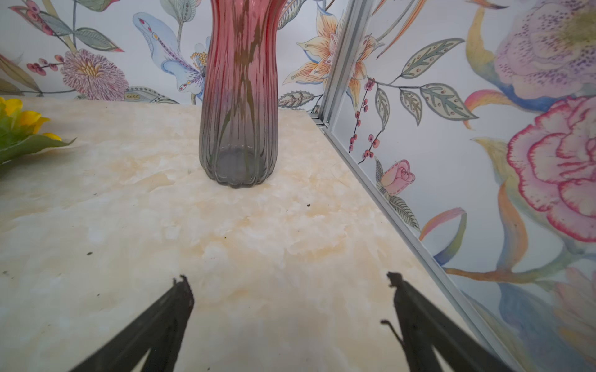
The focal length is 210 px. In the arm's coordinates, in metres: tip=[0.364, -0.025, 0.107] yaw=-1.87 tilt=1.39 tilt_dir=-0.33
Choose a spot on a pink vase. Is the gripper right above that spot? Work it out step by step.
Pink vase: pixel (239, 118)
Where the gripper would land: (268, 362)
Gap right in the picture ≈ -0.060 m
Gap up in the picture ≈ 0.171 m
Picture right, in the arm's axes = (cos(yaw), sin(yaw)) = (cos(-1.87), sin(-1.87)) = (-0.295, -0.956)
Picture up, in the arm's axes = (-sin(yaw), cos(yaw)) = (0.956, -0.295)
Move = gap right · picture right + gap up · picture up = -0.060 · (-0.295, -0.956) + 0.171 · (0.956, -0.295) = (0.181, 0.007) m
New position = tip + move = (0.364, -0.025) + (0.181, 0.007) = (0.545, -0.018) m
Distance to move = √(0.181² + 0.007²) = 0.181 m
Lined up (within 0.02 m)? 0.181 ≥ 0.02, so no
